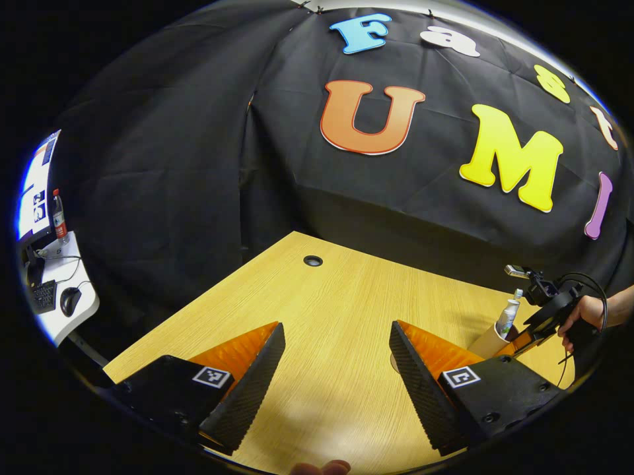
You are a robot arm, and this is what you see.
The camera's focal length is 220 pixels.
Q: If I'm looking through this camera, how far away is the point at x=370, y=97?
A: 0.49 meters
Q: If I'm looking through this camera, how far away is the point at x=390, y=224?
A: 0.59 meters
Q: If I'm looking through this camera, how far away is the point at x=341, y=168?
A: 0.59 meters
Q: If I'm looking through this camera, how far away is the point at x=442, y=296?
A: 0.50 meters
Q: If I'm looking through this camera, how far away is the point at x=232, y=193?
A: 0.68 meters
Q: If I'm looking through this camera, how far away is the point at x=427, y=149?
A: 0.48 meters
